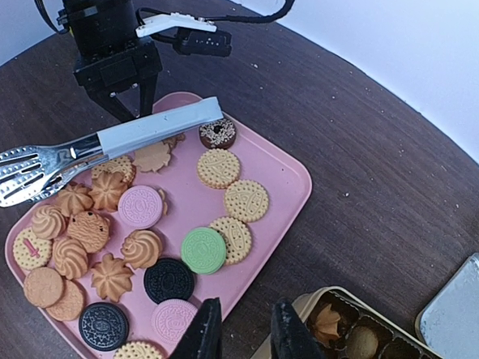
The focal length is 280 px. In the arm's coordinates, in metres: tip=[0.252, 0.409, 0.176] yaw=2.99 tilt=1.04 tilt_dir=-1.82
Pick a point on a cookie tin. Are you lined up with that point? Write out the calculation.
Cookie tin: pixel (310, 301)
Going straight down, the gripper lands at: (218, 323)
Offset right in the image ≈ 0.072 m
Offset up in the image ≈ 0.015 m
Image right, in the arm's axes = (cos(yaw), sin(yaw)) = (cos(2.99), sin(2.99)) = (-0.989, 0.151)
Image up, in the arm's axes = (-sin(yaw), cos(yaw)) = (-0.151, -0.989)
Move = offset right × image right + offset up × image up = 0.072 × (-0.989, 0.151) + 0.015 × (-0.151, -0.989) = (-0.073, -0.004) m
Target = tip + move = (0.252, 0.409) + (-0.073, -0.004) = (0.179, 0.405) m
Distance to move = √((-0.073)² + (-0.004)²) = 0.073 m
Lined up (within 0.02 m)? 0.073 ≥ 0.02, so no
